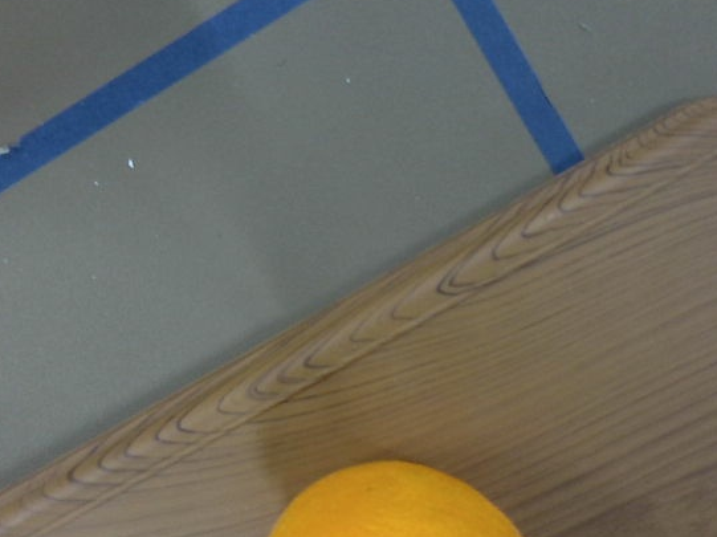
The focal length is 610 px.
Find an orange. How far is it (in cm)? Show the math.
Location: (382, 521)
Opposite edges: (276, 523), (510, 523)
Size in pixels = 510 - 276 = 234 px
Real size: about 5.3 cm
Depth = focal length * real size / size in pixels = 610 * 5.3 / 234 = 13.8 cm
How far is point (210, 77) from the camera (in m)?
0.175
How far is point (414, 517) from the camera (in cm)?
12.7
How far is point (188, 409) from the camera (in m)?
0.169
